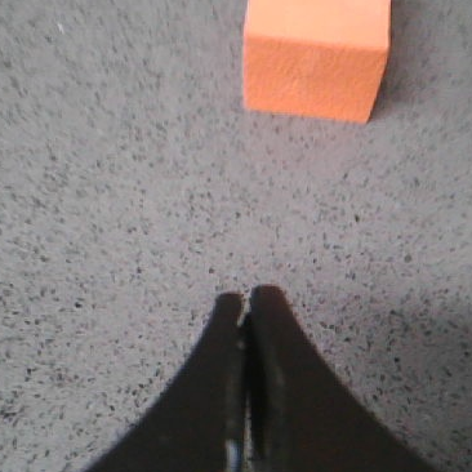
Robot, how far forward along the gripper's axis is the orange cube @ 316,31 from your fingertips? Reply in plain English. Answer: Measured along the approach axis, the fingertips are short of the orange cube @ 316,31 by 15.6 centimeters.
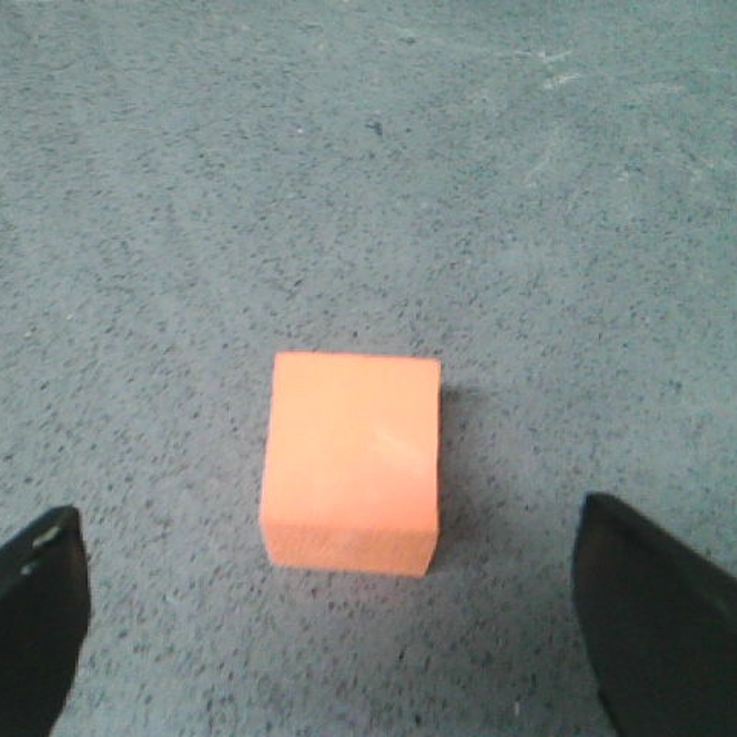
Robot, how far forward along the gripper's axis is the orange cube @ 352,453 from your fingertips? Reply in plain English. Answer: Measured along the approach axis, the fingertips are short of the orange cube @ 352,453 by 12.8 centimeters.
